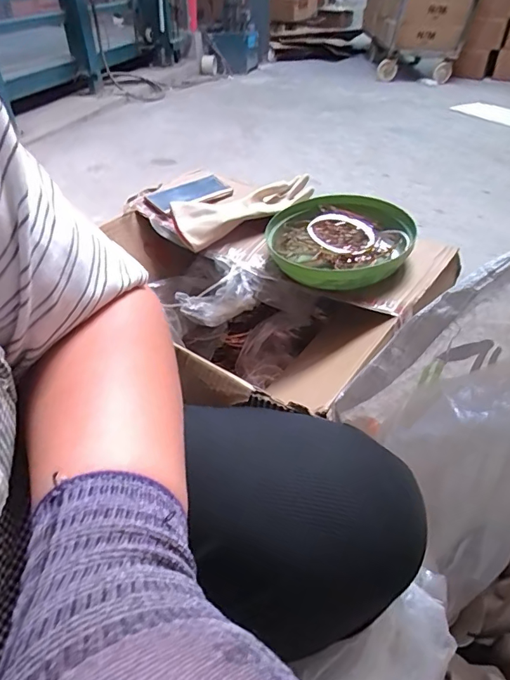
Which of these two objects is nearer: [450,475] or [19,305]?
[19,305]

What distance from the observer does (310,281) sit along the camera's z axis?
27.30 inches

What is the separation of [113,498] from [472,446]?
1.033ft

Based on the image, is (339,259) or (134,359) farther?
(339,259)

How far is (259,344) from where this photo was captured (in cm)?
84.7

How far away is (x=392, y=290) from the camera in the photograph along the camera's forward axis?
2.223ft

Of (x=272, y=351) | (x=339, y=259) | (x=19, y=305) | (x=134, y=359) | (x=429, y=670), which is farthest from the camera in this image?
(x=272, y=351)

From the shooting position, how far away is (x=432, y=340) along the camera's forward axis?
42.3 centimetres

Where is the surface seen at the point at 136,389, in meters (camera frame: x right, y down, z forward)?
(-0.064, 0.027, 0.253)

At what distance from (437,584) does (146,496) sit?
320 mm

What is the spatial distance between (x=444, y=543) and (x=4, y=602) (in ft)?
1.232

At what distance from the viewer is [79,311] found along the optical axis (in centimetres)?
25.9

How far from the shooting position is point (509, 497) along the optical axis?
15.72 inches

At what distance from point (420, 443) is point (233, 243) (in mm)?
503

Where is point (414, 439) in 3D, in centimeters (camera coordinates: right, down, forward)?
(14.1, 8.8, 41.1)

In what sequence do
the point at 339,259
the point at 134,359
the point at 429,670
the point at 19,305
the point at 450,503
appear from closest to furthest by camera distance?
the point at 19,305 < the point at 134,359 < the point at 429,670 < the point at 450,503 < the point at 339,259

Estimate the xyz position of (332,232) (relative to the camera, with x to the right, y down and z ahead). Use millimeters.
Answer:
(123, -172, 744)

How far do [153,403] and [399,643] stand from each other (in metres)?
0.282

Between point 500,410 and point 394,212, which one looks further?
point 394,212

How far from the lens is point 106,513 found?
0.167m

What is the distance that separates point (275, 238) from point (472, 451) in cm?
49.8

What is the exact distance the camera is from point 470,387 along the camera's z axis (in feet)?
1.332

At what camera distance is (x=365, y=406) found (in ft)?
1.692
